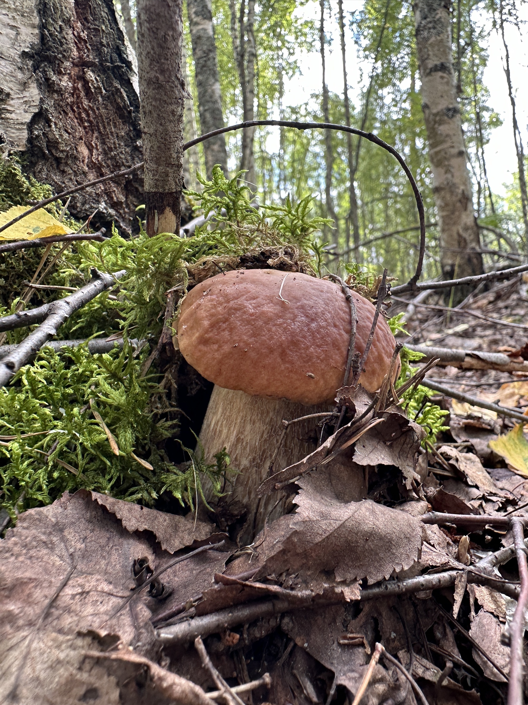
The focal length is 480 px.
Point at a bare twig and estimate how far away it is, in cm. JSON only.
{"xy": [310, 601], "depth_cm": 16.1}
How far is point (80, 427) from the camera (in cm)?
21.7
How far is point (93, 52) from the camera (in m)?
0.321
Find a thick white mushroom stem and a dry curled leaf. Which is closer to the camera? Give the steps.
Thick white mushroom stem: pixel (256, 447), depth ≈ 22.0 cm
Dry curled leaf: pixel (344, 536), depth ≈ 17.3 cm
Comparison: 17.3 < 22.0
Closer: dry curled leaf
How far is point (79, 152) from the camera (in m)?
0.318
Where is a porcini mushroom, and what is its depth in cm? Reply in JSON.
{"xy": [272, 364], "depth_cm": 18.5}
